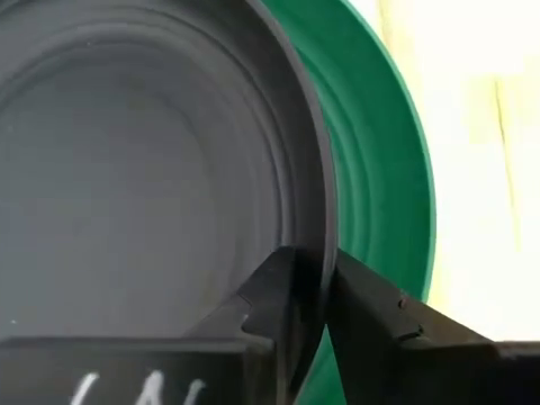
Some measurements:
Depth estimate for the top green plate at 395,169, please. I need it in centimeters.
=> 14.6
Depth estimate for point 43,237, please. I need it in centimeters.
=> 12.9
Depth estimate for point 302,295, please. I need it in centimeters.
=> 9.4
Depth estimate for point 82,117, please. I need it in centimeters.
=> 13.1
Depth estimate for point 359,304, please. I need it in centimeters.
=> 7.3
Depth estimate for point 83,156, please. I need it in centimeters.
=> 13.0
